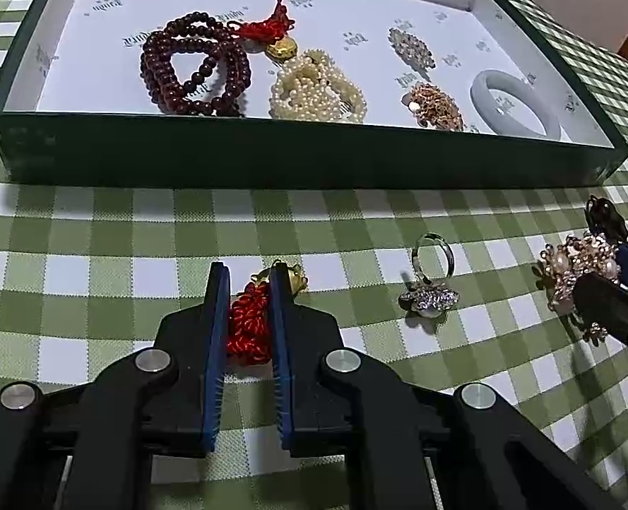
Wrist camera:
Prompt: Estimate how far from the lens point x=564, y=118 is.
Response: 26.7 centimetres

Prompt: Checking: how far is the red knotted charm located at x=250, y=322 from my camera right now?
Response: 11.8 centimetres

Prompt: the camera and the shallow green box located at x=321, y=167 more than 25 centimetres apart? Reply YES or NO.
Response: NO

